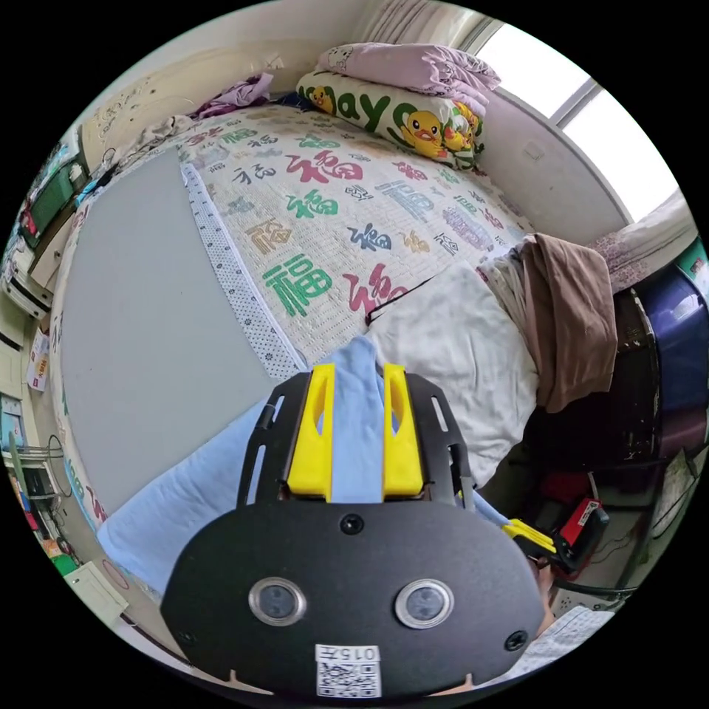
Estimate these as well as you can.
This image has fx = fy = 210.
- the point at (x=355, y=417) depth value: 0.282 m.
- depth reading for the point at (x=238, y=420): 0.228 m.
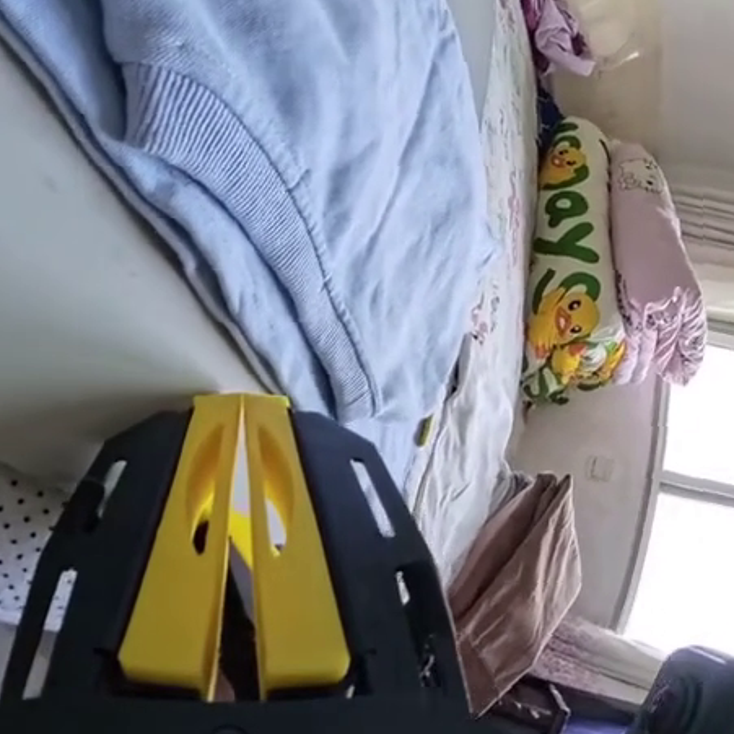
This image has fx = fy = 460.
- the point at (x=161, y=173) depth value: 0.127 m.
- depth reading for the point at (x=533, y=676): 1.209 m.
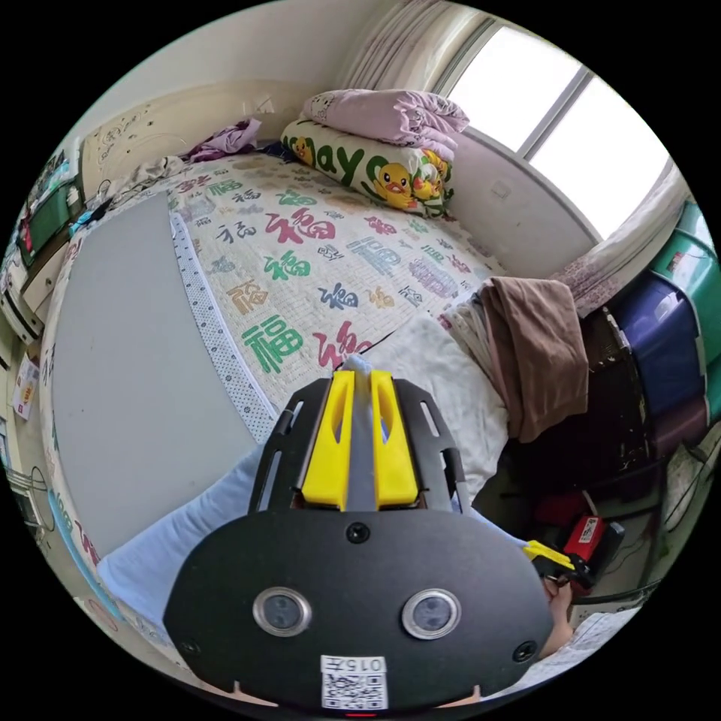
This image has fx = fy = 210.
- the point at (x=308, y=350) depth value: 0.385 m.
- depth reading for the point at (x=287, y=470): 0.066 m.
